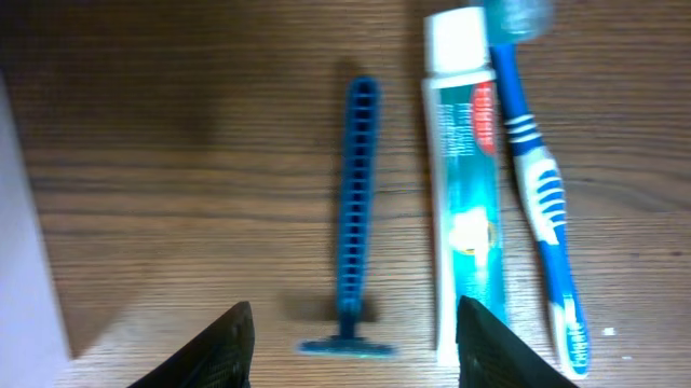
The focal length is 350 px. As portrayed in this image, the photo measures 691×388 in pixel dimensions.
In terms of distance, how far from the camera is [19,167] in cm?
13.7

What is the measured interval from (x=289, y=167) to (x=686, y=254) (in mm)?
176

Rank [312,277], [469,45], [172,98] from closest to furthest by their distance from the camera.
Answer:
[469,45] → [172,98] → [312,277]

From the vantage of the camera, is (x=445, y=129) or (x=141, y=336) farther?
(x=141, y=336)

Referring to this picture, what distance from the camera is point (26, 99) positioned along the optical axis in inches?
5.23

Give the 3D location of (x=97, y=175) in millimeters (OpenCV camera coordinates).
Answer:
(-99, -7, 141)

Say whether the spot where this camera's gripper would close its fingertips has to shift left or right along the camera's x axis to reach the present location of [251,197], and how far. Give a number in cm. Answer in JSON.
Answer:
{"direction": "left", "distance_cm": 3.7}

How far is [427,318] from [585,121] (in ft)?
0.347

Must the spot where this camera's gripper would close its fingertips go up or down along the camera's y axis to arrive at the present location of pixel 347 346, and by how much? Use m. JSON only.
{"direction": "down", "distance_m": 0.031}

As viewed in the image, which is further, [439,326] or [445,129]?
[439,326]

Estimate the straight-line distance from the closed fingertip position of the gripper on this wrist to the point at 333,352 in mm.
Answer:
63

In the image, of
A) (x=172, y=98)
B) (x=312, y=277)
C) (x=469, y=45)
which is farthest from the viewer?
(x=312, y=277)

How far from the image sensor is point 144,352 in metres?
0.163

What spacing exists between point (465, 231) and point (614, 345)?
109mm

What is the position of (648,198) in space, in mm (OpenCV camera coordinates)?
(129, 3, 146)

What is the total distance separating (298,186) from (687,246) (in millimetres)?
170

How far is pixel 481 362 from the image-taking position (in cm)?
7.6

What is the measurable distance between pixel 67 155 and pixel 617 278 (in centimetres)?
23.9

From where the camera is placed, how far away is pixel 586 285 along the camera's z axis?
0.512ft

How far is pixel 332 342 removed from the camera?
15.0 centimetres

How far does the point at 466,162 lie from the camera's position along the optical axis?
0.392ft

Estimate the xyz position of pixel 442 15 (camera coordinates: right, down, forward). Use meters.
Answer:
(0.031, -0.056, 0.110)

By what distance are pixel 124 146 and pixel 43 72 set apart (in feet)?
0.125

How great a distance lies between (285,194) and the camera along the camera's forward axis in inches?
5.65

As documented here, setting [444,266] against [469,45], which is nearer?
[469,45]

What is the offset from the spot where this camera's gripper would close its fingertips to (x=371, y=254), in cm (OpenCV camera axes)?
(1.3, -0.8, 5.7)

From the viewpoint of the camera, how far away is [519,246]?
0.494 feet
